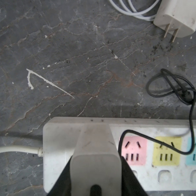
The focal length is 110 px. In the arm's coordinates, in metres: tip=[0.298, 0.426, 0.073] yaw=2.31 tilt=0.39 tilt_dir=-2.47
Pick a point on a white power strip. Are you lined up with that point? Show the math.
White power strip: at (169, 178)
Going straight down, the gripper lands at: (97, 160)
Error right in the image ≈ 0.088 m
Error up in the image ≈ -0.043 m
Image right, in the arm's axes = (cos(yaw), sin(yaw)) = (cos(2.31), sin(2.31)) = (-0.674, 0.739)
Image up, in the arm's axes = (-sin(yaw), cos(yaw)) = (-0.739, -0.674)
Move = error right · image right + error up · image up = 0.088 · (-0.674, 0.739) + (-0.043) · (-0.739, -0.674) = (-0.028, 0.094) m
Goal = tip + move = (0.298, 0.426) + (-0.028, 0.094) = (0.270, 0.520) m
Length of the move = √((-0.028)² + 0.094²) = 0.098 m
Lined up (within 0.02 m)? 0.098 ≥ 0.02, so no
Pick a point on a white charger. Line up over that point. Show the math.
White charger: at (179, 18)
Going straight down, the gripper lands at: (97, 160)
Error right in the image ≈ 0.093 m
Error up in the image ≈ 0.132 m
Image right, in the arm's axes = (cos(yaw), sin(yaw)) = (cos(2.31), sin(2.31)) = (-0.674, 0.739)
Image up, in the arm's axes = (-sin(yaw), cos(yaw)) = (-0.739, -0.674)
Move = error right · image right + error up · image up = 0.093 · (-0.674, 0.739) + 0.132 · (-0.739, -0.674) = (-0.160, -0.020) m
Goal = tip + move = (0.298, 0.426) + (-0.160, -0.020) = (0.138, 0.406) m
Length of the move = √((-0.160)² + (-0.020)²) = 0.161 m
Lined up to begin with (within 0.02 m)? 0.161 ≥ 0.02, so no
